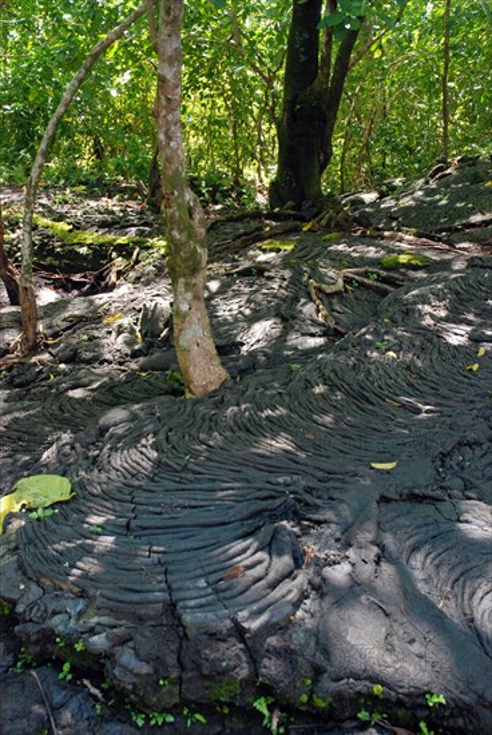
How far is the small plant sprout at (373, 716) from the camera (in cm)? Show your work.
Edge pixels: (356, 714), (383, 720)
True size ≈ 9.3 cm
Size in the image = sqrt((383 - 356)^2 + (720 - 714)^2) = 28 px
Focal length ≈ 610 px
Depth = focal length * true size / size in the image = 610 * 9.3 / 28 = 202.6 cm
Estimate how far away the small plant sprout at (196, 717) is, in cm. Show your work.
Edge pixels: (184, 718), (206, 718)
True size ≈ 7.6 cm
Size in the image = 206 - 184 = 22 px
Depth = focal length * true size / size in the image = 610 * 7.6 / 22 = 210.7 cm
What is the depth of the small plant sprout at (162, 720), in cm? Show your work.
Edge pixels: (149, 719), (174, 720)
True size ≈ 8.8 cm
Size in the image = sqrt((174 - 149)^2 + (720 - 719)^2) = 25 px
Depth = focal length * true size / size in the image = 610 * 8.8 / 25 = 214.7 cm
